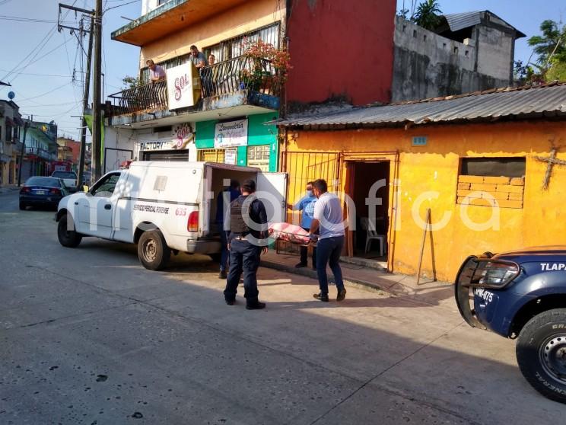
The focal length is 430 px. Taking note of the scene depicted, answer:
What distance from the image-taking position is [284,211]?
878cm

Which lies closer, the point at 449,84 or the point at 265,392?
the point at 265,392

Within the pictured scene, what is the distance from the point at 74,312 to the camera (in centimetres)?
508

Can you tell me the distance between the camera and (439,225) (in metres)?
7.59

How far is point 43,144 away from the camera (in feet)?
199

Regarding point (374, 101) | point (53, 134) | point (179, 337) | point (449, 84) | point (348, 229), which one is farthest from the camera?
point (53, 134)

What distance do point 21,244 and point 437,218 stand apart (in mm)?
8522

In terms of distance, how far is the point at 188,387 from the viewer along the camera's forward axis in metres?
3.43

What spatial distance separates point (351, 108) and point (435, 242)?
205 inches

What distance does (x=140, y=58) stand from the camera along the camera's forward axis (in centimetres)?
1716

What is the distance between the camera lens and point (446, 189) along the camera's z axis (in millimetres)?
7509

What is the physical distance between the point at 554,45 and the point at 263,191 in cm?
2231

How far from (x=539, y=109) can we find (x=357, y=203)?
5.12 m

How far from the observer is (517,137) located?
6.77 meters

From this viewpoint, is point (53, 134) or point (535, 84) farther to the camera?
point (53, 134)

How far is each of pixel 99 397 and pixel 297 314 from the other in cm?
278

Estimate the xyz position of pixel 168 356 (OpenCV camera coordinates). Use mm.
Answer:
(-1054, 1321, 4001)

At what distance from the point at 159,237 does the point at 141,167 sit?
4.89 feet

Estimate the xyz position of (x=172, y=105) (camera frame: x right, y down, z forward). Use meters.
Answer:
(-3.28, -3.16, 12.85)

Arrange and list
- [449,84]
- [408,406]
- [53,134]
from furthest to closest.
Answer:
[53,134]
[449,84]
[408,406]

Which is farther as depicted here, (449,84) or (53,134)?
(53,134)

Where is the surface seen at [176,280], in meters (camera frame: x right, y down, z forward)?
(-1.72, 1.10, 7.02)

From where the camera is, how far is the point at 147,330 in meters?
4.63
